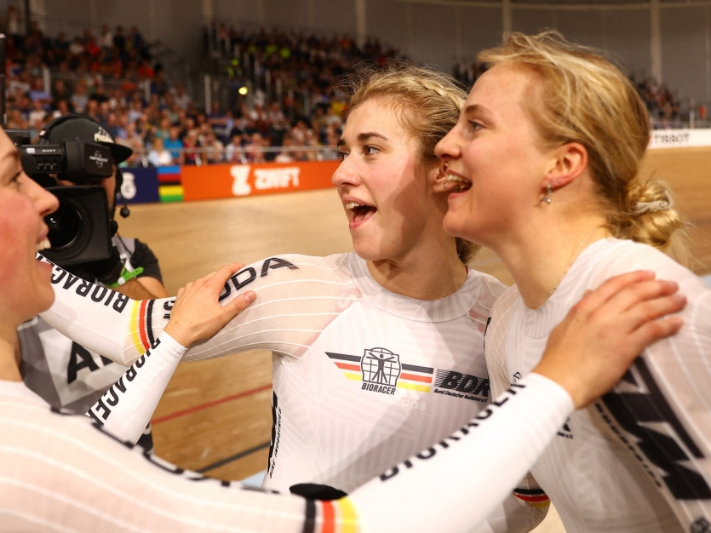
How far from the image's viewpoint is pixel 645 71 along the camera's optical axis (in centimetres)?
2811

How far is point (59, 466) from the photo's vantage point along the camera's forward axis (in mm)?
882

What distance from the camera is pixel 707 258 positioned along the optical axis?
35.6 ft

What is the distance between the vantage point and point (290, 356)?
1921 millimetres

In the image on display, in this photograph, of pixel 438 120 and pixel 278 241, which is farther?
pixel 278 241

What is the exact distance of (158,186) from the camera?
12.3 metres

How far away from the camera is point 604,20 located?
2818 cm

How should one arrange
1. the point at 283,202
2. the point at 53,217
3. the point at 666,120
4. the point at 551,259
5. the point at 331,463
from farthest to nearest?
the point at 666,120 → the point at 283,202 → the point at 53,217 → the point at 331,463 → the point at 551,259

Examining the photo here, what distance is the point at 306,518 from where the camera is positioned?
97 cm

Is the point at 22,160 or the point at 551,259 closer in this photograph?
the point at 551,259

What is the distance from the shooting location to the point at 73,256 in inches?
87.6

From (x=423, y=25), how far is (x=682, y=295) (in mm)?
26970

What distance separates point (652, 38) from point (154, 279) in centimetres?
2910

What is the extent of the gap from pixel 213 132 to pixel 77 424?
1481cm

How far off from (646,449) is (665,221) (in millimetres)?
491

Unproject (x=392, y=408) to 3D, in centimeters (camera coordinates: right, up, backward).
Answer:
(9, -36, -183)

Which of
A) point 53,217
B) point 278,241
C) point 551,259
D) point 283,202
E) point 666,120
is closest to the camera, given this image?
point 551,259

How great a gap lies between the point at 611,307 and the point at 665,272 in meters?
0.16

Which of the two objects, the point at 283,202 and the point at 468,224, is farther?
the point at 283,202

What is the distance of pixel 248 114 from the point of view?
1753 centimetres

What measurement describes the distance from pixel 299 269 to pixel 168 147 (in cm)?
1199

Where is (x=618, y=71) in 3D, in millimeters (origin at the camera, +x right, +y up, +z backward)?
(534, 397, -1513)

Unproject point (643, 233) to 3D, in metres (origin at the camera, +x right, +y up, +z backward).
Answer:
(0.59, 0.07, -1.52)
